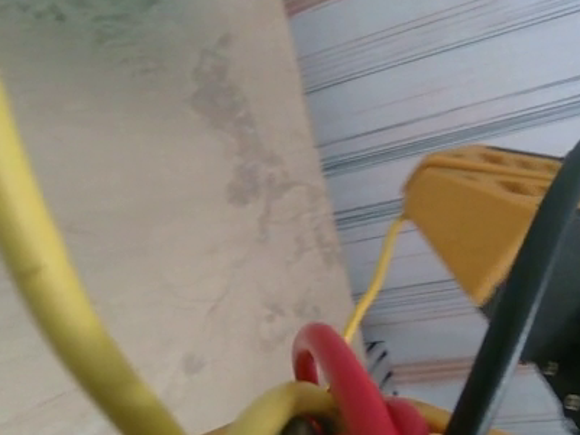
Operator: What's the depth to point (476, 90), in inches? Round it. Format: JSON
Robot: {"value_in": 27}
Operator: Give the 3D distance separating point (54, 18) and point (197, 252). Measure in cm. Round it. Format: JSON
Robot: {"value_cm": 19}
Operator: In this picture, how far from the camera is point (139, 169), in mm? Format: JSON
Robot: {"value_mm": 411}
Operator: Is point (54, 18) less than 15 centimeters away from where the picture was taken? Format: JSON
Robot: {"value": false}
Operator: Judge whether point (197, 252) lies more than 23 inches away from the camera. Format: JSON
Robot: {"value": false}
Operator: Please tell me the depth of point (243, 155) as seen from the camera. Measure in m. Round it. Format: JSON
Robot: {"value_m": 0.54}
